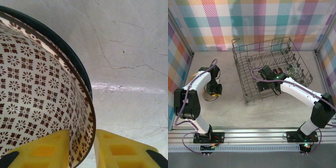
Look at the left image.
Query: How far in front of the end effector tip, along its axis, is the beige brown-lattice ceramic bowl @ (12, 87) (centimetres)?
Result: About 4.5 centimetres along the axis.
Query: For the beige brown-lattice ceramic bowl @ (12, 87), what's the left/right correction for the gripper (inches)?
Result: Something like 2.5 inches left.
